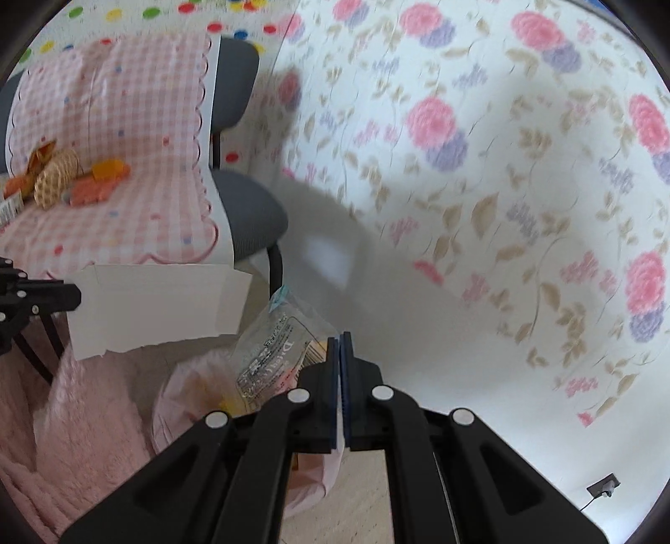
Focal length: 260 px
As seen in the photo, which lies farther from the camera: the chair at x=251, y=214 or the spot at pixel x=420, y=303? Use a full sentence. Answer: Between the chair at x=251, y=214 and the spot at pixel x=420, y=303, the object deeper in the scene is the spot at pixel x=420, y=303.
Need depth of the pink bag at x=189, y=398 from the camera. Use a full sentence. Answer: The distance from the camera to the pink bag at x=189, y=398 is 12.6 inches.
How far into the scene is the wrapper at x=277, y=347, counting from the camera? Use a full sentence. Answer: The picture puts the wrapper at x=277, y=347 at a depth of 7.3 inches.
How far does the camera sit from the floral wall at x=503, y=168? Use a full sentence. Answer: Measured from the camera, the floral wall at x=503, y=168 is 13.1 inches away.
